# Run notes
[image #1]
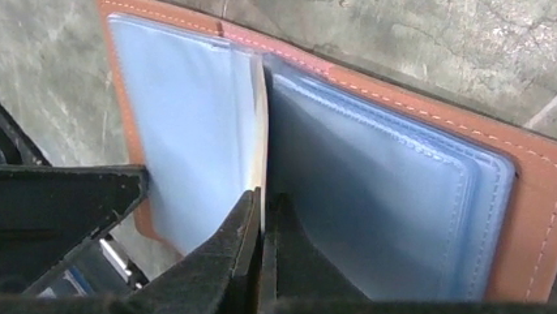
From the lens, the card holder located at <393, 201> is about 132 mm away.
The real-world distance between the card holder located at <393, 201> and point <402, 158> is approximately 12 mm.
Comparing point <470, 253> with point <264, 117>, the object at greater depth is point <264, 117>.
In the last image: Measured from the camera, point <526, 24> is 98 mm away.
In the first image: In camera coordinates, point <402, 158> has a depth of 125 mm.
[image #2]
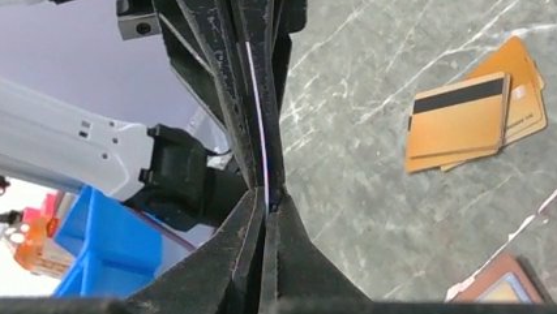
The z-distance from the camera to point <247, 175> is 184 mm.
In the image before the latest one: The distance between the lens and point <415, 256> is 134 mm.
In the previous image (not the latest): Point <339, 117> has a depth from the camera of 135 mm.
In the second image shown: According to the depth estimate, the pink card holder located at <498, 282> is 340 mm from the camera.
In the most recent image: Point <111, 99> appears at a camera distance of 847 mm.
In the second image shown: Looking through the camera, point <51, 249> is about 997 mm away.
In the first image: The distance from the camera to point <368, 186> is 137 mm.
